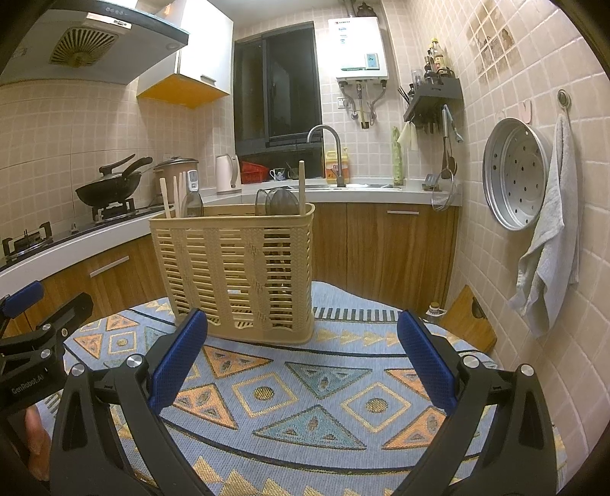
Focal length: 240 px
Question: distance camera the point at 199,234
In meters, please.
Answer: 0.219

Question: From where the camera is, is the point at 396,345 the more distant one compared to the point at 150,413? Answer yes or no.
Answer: Yes

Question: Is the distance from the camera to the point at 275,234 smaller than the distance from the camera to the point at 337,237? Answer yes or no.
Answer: Yes

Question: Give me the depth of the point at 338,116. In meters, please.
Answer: 1.396

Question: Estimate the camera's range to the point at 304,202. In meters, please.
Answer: 0.211

